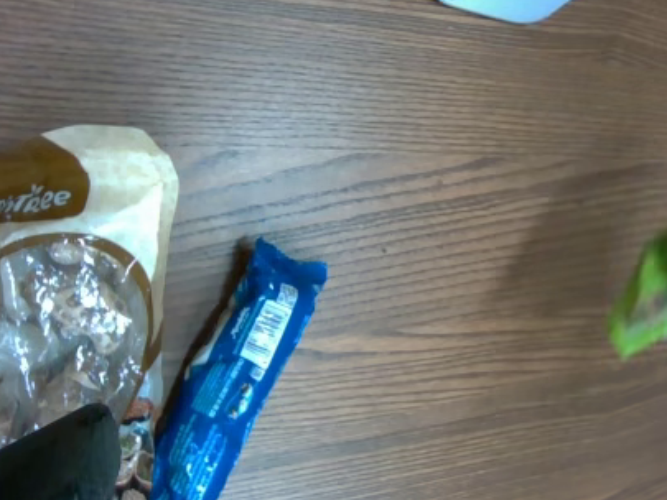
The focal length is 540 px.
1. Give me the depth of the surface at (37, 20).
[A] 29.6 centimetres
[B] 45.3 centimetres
[A] 29.6 centimetres
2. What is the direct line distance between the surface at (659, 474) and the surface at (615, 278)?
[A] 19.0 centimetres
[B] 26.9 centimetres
[A] 19.0 centimetres
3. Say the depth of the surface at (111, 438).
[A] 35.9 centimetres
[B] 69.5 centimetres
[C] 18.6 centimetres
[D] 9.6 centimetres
[D] 9.6 centimetres
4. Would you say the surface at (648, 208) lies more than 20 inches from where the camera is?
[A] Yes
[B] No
[B] No
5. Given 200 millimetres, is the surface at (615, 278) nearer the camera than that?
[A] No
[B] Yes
[A] No
